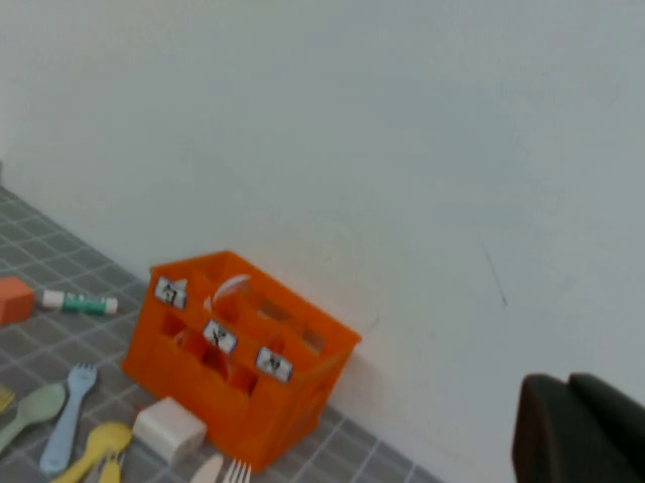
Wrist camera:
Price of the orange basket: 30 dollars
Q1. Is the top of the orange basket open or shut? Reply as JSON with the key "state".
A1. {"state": "open"}

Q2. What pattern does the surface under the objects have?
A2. It has a grid of grey tiles separated by lighter lines.

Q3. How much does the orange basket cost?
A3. 30 dollars

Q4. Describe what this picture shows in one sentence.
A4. An orange basket with small labels on its side sits on a grey tiled surface against a pale wall, with colourful forks and spoons, a marker-like tube and a few blocks nearby.

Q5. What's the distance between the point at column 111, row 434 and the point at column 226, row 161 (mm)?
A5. 349

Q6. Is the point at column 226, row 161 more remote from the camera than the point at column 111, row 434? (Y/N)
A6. Y

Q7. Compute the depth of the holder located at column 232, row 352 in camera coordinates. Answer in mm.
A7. 559

